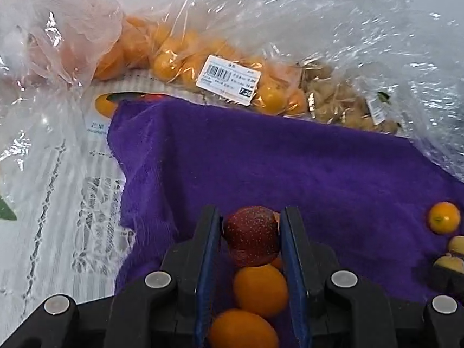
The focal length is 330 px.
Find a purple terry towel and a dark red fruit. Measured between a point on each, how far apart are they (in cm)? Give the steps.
Purple terry towel: pixel (363, 191), depth ≈ 29.6 cm
Dark red fruit: pixel (249, 233), depth ≈ 11.7 cm
Difference across the image ≈ 10.9 cm
Depth difference = 29.6 - 11.7 = 17.9 cm
Distance = √(difference across the image² + depth difference²) = √(10.9² + 17.9²) = 21.0 cm
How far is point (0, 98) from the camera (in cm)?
19.7
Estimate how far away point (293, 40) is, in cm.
37.0
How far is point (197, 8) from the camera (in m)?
0.34
